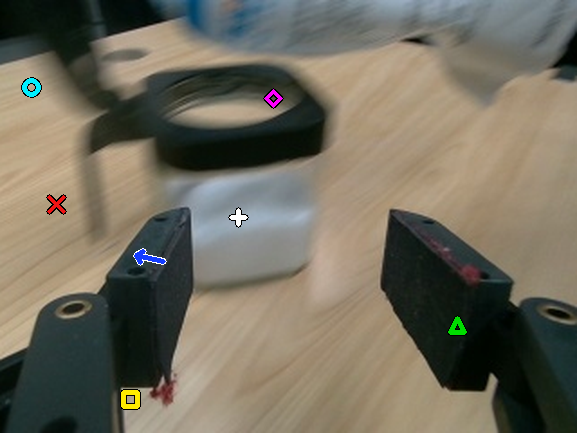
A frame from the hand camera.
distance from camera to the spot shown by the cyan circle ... 0.365 m
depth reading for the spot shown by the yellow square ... 0.141 m
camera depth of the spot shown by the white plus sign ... 0.167 m
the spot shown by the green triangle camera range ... 0.074 m
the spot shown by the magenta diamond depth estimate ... 0.178 m
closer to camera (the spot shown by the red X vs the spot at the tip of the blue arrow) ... The spot at the tip of the blue arrow
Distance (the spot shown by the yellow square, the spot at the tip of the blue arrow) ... 0.094 m
